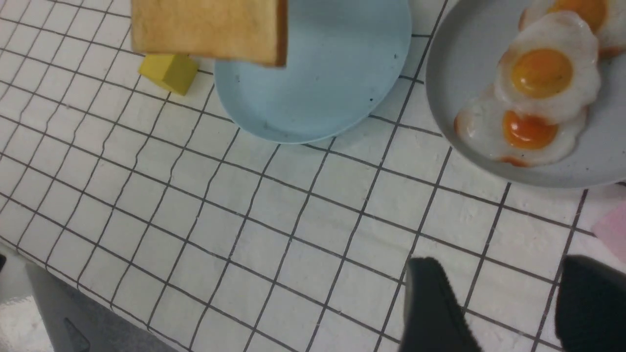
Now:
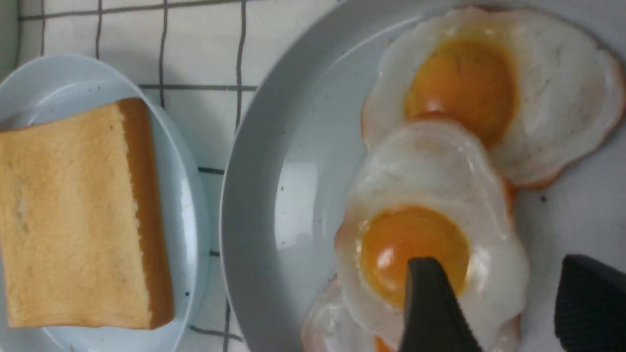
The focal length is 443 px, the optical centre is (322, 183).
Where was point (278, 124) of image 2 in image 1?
[470, 15]
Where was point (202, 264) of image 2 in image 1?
[398, 79]
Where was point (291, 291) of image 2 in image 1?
[452, 99]
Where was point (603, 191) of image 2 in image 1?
out of view
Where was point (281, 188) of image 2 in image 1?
[458, 46]
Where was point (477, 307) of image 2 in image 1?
[571, 95]
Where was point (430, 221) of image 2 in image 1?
[557, 54]
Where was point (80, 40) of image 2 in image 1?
out of view
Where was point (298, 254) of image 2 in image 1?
[462, 81]
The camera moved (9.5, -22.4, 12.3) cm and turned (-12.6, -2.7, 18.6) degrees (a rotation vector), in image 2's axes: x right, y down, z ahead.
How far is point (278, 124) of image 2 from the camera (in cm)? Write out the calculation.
In image 1: (470, 15)
Lens distortion: small
Corrected for the turn = (470, 15) rotated by (12.6, 2.7, -18.6) degrees = (427, -161)
Shift in y = -161 - 124 = -285 px
Pixels from centre = -161 - 183 = -344 px
Depth = (focal length × move down - pixels from centre × move ahead) / shift = (443 × (-22.4) - (-344) × 12.3) / (-285) = (-9923.2 - (-4231.2)) / (-285) = -5692 / (-285) = 20.0 cm
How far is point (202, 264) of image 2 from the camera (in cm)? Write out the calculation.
In image 1: (398, 79)
Lens distortion: small
Corrected for the turn = (398, 79) rotated by (12.6, 2.7, -18.6) degrees = (369, -56)
Shift in y = -56 - 264 = -320 px
Pixels from centre = -56 - 183 = -239 px
Depth = (focal length × move down - pixels from centre × move ahead) / shift = (443 × (-22.4) - (-239) × 12.3) / (-320) = (-9923.2 - (-2939.7)) / (-320) = -6983.5 / (-320) = 21.8 cm
